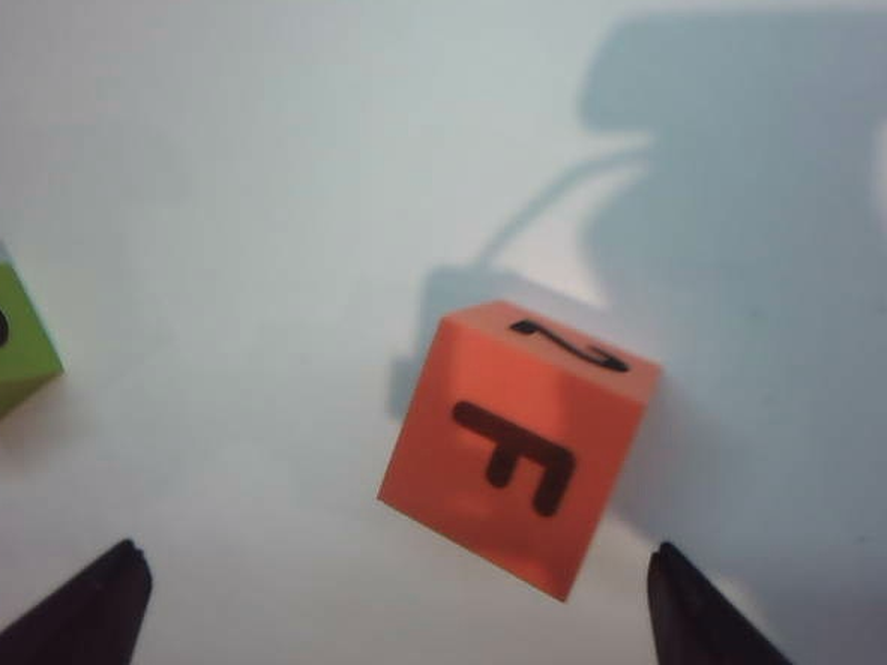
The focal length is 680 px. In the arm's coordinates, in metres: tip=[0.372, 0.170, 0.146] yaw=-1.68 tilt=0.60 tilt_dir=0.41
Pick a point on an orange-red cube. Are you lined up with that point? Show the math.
Orange-red cube: at (518, 449)
Spot straight below the gripper: (516, 457)
Offset right in the picture ≈ 0.000 m
Offset up in the picture ≈ 0.002 m
Picture right, in the arm's axes = (cos(yaw), sin(yaw)) = (cos(-1.68), sin(-1.68)) = (-0.109, -0.994)
Picture up, in the arm's axes = (-sin(yaw), cos(yaw)) = (0.994, -0.109)
Move = offset right × picture right + offset up × picture up = 0.000 × (-0.109, -0.994) + 0.002 × (0.994, -0.109) = (0.002, 0.000) m
Target = tip + move = (0.372, 0.170) + (0.002, 0.000) = (0.374, 0.170) m
Distance to move = √(0.002² + 0.000²) = 0.002 m
Lined up (within 0.02 m)? 0.002 < 0.02, so yes
